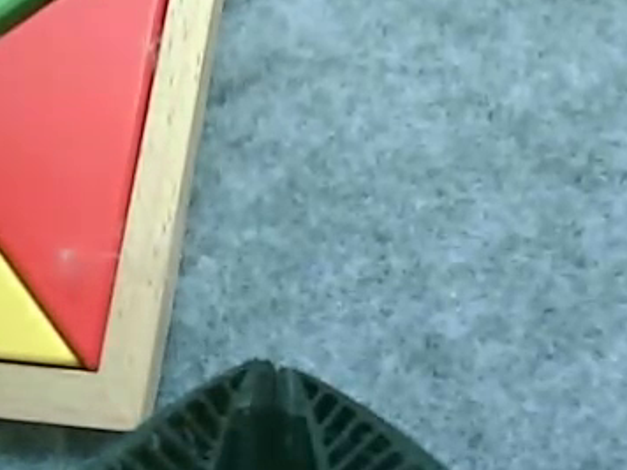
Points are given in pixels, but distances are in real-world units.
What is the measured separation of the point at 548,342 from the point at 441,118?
4.9cm

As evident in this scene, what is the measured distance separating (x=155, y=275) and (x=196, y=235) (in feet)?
0.045

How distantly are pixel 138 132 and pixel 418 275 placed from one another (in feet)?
0.201

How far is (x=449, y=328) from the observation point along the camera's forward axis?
15.0 centimetres

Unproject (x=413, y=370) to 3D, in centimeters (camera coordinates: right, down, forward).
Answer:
(1.9, 2.5, 14.8)

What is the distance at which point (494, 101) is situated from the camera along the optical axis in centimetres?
16.3

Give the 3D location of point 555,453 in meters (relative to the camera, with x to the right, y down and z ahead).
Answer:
(0.044, 0.039, 0.143)

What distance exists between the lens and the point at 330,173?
16.0 cm

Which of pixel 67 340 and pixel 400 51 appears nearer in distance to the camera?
pixel 67 340

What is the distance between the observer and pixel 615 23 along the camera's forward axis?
16.7 cm

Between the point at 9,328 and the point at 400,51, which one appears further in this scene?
the point at 400,51

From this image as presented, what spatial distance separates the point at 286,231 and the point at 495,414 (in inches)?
2.07

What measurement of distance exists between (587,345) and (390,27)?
0.077m

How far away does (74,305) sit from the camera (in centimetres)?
14.6

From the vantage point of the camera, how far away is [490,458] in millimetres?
143

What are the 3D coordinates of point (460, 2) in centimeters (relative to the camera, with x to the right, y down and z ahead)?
(3.2, -5.0, 17.0)

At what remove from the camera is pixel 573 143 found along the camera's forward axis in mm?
159

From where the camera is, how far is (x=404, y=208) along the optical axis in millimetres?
157

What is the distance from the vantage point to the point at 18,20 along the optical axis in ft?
0.540

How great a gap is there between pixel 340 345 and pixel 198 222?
0.123 feet
